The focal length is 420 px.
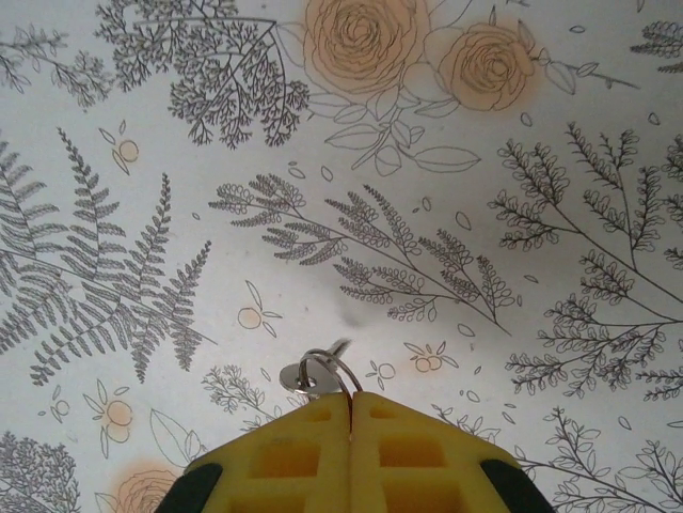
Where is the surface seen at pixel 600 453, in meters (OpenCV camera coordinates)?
(0.087, 0.067, 0.141)

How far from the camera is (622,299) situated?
0.134 metres

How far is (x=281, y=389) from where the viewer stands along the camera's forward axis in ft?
0.498

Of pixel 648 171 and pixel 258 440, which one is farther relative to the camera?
pixel 648 171

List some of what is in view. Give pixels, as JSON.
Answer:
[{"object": "wire ring", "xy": [316, 374]}]

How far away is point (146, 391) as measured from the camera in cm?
15.9

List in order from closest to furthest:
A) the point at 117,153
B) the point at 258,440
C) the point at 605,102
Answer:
1. the point at 258,440
2. the point at 605,102
3. the point at 117,153

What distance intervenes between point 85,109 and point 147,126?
0.081ft

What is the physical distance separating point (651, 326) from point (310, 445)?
0.123 metres

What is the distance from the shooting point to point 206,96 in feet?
0.467

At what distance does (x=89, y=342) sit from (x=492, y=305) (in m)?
0.150

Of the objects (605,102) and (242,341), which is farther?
(242,341)

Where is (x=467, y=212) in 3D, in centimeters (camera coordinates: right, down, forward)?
(4.0, -1.4, 13.7)

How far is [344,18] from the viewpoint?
134 mm

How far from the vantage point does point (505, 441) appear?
0.144 meters

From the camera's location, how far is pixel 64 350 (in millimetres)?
161

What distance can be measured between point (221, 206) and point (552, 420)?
13.6cm

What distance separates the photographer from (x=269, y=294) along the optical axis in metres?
0.148
